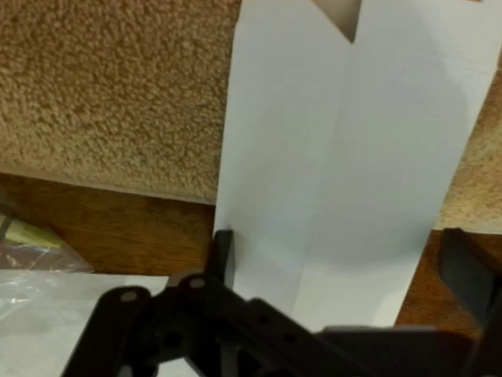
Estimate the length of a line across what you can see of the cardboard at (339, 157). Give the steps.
True size ≈ 9.9 cm
Endpoints: (223, 145), (454, 169)
Size in pixels = sqrt((454 - 223)^2 + (169 - 145)^2) = 232 px
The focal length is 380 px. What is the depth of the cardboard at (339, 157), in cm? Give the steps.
Depth = focal length * true size / size in pixels = 380 * 9.9 / 232 = 16.2 cm
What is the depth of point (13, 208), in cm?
15.0
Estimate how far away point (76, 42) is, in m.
0.13
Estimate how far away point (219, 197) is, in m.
0.16
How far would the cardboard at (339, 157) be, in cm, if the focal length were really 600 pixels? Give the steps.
Depth = focal length * true size / size in pixels = 600 * 9.9 / 232 = 25.6 cm
